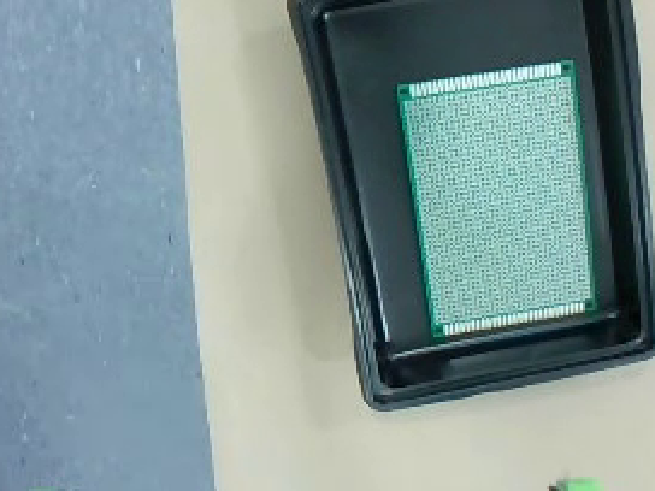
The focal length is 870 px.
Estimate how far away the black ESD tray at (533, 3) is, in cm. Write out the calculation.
Real span ~ 13.3 cm
Edges: (333, 196), (642, 144)
Span in pixels = sqrt((642 - 333)**2 + (196 - 144)**2) = 313 px
Depth = focal length * real span / span in pixels = 870 * 13.3 / 313 = 37.0 cm
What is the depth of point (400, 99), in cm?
37.4
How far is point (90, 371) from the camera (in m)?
1.396
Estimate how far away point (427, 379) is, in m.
0.386
